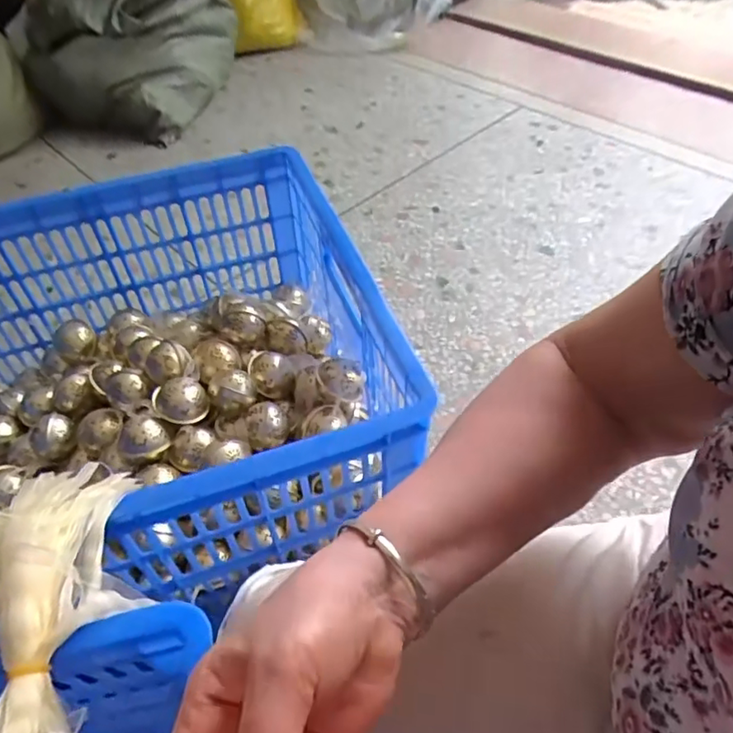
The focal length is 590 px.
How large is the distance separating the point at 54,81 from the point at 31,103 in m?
0.094

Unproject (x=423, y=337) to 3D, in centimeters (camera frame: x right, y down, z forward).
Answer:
(10.6, -5.5, 110.0)

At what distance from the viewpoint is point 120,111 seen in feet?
5.167

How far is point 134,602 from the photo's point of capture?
0.402 meters

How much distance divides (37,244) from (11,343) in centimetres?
17.7

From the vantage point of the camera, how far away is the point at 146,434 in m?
0.622

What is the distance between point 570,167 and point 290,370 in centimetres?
105.5

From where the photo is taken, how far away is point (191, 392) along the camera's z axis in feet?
2.096

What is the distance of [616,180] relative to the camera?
1.400m

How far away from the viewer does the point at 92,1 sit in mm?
1550

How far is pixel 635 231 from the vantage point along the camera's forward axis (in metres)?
1.267

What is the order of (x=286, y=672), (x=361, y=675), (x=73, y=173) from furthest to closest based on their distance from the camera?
1. (x=73, y=173)
2. (x=361, y=675)
3. (x=286, y=672)

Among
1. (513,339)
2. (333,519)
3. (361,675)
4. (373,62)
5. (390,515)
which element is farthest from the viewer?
(373,62)

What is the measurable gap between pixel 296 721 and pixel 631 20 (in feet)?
6.985

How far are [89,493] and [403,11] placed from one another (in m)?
1.835

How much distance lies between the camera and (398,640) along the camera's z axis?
255mm

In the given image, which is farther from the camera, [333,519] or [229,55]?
[229,55]

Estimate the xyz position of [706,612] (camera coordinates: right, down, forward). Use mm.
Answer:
(121, 88, 216)

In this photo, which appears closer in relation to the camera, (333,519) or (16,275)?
(333,519)

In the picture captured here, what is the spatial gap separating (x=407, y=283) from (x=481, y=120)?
666 mm

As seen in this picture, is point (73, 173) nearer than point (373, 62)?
Yes

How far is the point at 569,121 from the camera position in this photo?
5.259 ft

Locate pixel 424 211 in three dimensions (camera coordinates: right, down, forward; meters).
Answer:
(0.132, -0.352, 1.340)
